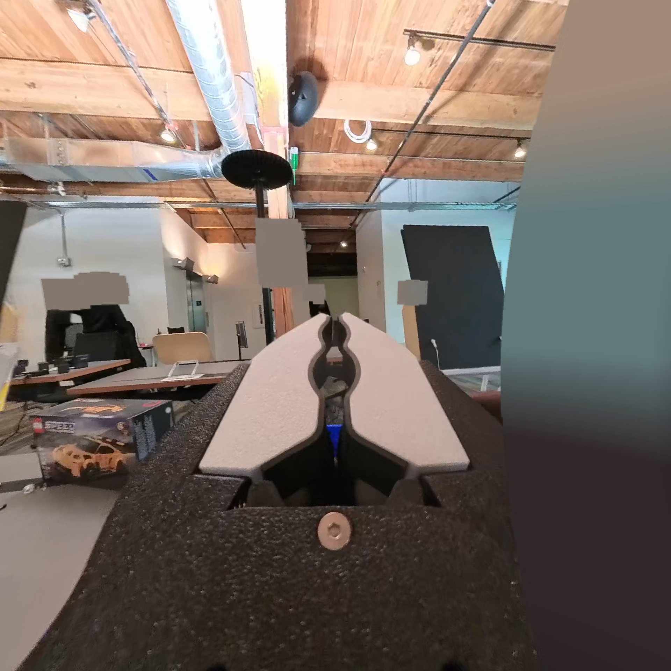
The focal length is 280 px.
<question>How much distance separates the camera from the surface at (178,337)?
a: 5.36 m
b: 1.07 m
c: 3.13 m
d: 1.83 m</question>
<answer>d: 1.83 m</answer>
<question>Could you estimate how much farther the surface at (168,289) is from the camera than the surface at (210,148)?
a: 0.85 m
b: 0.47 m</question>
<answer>a: 0.85 m</answer>
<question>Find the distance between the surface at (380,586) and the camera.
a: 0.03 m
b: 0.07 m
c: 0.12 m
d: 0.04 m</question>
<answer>d: 0.04 m</answer>
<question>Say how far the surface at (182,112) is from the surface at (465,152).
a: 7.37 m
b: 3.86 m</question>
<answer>b: 3.86 m</answer>
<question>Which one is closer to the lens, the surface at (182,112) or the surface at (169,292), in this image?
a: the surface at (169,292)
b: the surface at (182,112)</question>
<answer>b: the surface at (182,112)</answer>
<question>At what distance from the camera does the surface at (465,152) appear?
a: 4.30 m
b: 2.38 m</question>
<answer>a: 4.30 m</answer>
